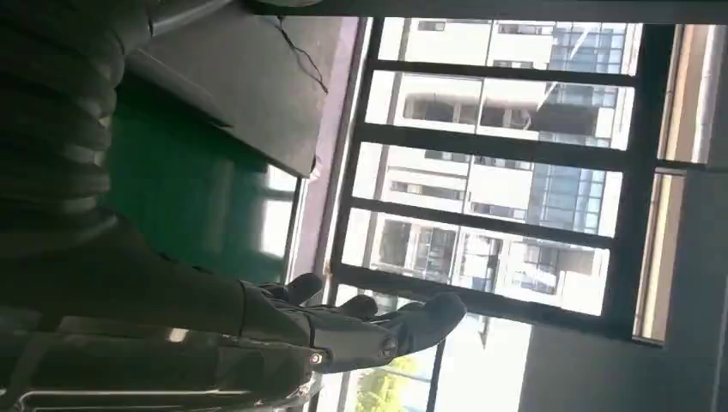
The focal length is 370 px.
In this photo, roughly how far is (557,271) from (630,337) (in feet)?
1.331

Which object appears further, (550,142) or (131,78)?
(550,142)

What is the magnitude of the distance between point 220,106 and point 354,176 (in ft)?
5.765

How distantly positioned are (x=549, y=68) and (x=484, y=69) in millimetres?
322

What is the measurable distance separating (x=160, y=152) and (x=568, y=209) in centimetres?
190.4

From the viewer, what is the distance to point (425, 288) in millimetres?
1960

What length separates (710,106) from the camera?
167.9 centimetres

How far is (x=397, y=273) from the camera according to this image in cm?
204.1

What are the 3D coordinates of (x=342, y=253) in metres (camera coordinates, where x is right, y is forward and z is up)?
(-0.124, 2.136, -0.258)

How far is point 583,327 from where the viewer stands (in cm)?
173.2

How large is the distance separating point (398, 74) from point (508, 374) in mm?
1704

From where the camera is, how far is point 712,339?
156.6cm

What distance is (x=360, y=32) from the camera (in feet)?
6.961

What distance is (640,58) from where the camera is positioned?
178.1 cm

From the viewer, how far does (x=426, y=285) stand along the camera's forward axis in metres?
1.965

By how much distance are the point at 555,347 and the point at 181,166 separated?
188.0 centimetres

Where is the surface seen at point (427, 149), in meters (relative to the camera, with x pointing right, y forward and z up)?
(0.346, 2.061, 0.327)

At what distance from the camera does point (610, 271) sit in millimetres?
1740

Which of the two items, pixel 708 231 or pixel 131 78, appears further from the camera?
pixel 708 231

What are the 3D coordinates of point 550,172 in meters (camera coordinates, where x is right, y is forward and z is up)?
(0.944, 1.876, 0.181)
